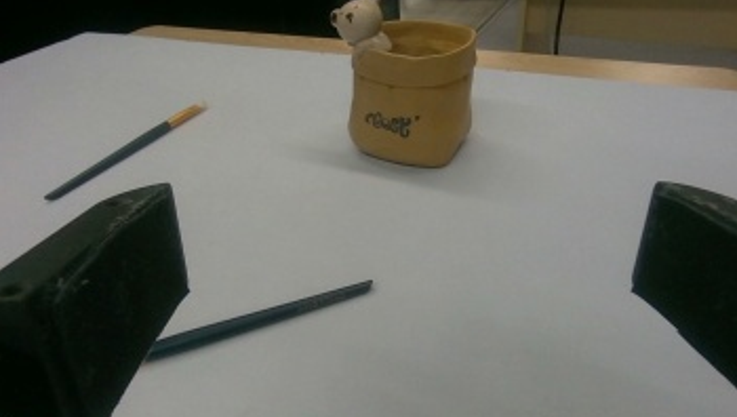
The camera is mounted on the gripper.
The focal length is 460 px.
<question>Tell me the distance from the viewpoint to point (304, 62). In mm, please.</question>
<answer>Somewhere near 490 millimetres.</answer>
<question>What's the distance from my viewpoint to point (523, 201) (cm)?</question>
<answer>That's 26 centimetres.</answer>
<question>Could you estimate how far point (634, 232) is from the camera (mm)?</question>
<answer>232 millimetres, roughly.</answer>
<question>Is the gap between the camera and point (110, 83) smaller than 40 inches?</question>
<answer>yes</answer>
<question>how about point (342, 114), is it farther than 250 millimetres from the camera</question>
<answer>yes</answer>
